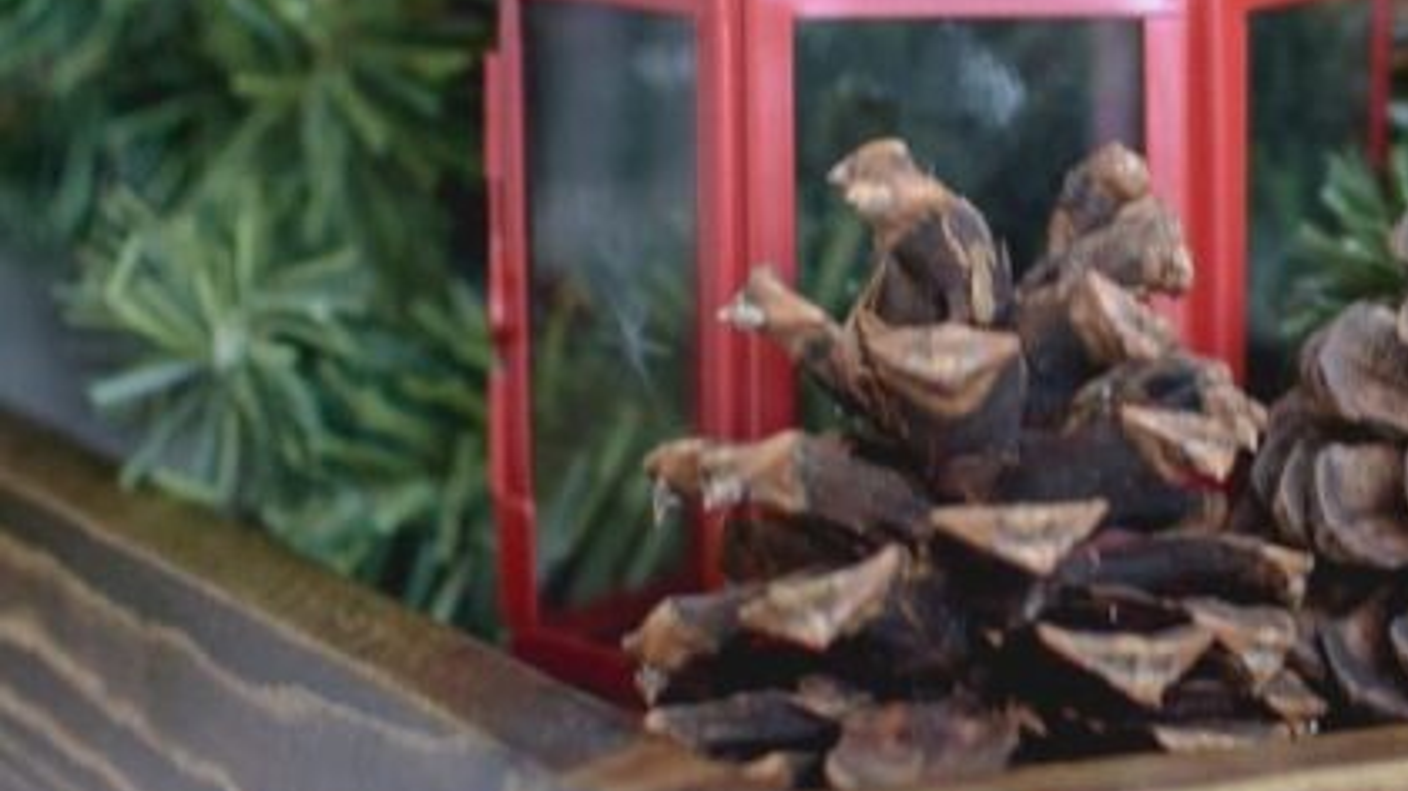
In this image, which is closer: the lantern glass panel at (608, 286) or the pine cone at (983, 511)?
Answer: pine cone
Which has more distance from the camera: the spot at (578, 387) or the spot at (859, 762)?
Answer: spot at (578, 387)
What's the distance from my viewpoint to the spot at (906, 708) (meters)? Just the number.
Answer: 0.749
